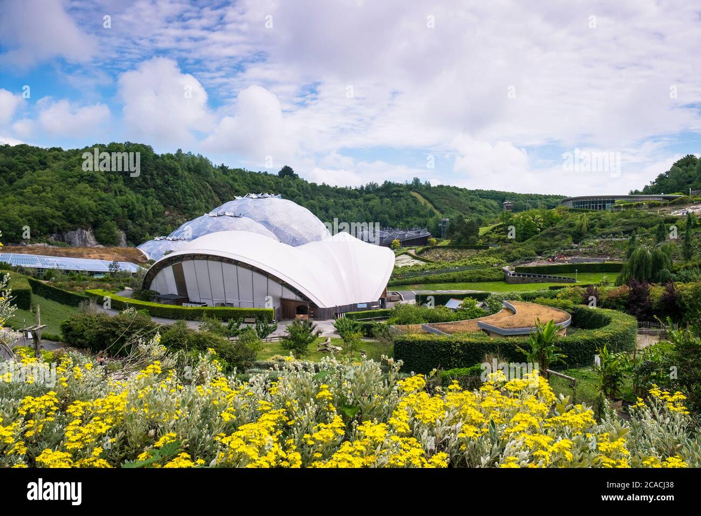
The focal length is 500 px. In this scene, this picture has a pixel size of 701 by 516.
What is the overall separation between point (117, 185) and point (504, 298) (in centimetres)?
6786

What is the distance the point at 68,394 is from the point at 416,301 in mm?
30528

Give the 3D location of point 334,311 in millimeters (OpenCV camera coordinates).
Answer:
(-1118, 3610, 34062)

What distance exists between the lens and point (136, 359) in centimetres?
1248

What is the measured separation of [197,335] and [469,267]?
3947 centimetres

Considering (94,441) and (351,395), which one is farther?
(351,395)

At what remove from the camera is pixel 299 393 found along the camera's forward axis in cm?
673

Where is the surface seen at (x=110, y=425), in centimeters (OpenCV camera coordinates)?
(-275, 192, 575)

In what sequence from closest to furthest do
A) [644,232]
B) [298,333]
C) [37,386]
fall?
[37,386] < [298,333] < [644,232]

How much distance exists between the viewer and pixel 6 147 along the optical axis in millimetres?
75875

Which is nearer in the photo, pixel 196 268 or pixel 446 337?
pixel 446 337

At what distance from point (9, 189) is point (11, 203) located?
5.22 metres

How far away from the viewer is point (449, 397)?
6.54m

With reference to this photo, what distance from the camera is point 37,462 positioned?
5414mm

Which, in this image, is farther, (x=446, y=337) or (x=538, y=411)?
(x=446, y=337)

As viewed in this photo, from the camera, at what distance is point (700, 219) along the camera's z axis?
55.2m

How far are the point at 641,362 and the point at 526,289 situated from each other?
93.8 feet

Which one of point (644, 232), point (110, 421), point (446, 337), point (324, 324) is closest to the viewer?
point (110, 421)

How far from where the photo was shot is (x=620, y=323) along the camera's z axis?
64.3 feet

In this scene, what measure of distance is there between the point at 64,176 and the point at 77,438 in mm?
78237

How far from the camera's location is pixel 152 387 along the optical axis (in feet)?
23.5

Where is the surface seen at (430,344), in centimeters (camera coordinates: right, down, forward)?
(274, 297, 1717)

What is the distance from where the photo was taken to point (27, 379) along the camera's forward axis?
7.14m
